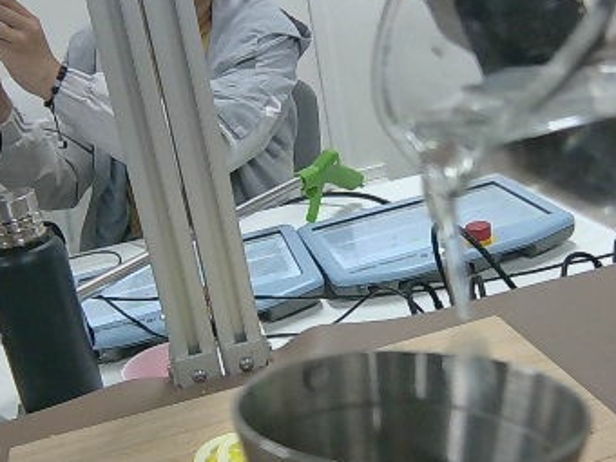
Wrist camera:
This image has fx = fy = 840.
Q1. How far away from the viewer does pixel [276, 33] sit? Answer in a sentence.
A1. In camera coordinates, pixel [276, 33] has a depth of 138.2cm.

Q2. Length of the straight line joining pixel [330, 457] and pixel [33, 241]? Answer in a sentence.
A2. As the crow flies, pixel [330, 457] to pixel [33, 241] is 59.6cm.

Q3. Does pixel [151, 127] appear closer to the camera than pixel [231, 35] in this picture?
A3. yes

Q4. From the camera, how far is pixel [544, 442]? Answer in a sentence.
A4. The depth of pixel [544, 442] is 14.3cm.

Q5. Find the depth of pixel [330, 457]. Answer in a sentence.
A5. Measured from the camera, pixel [330, 457] is 15.2cm away.

Q6. what depth is pixel [33, 241] at
Answer in a sentence.
A6. Measured from the camera, pixel [33, 241] is 70.0cm away.

Q7. need distance pixel [231, 35] to pixel [544, 442]
Answer in a sentence.
A7. distance from pixel [231, 35] to pixel [544, 442] is roughly 129.2cm

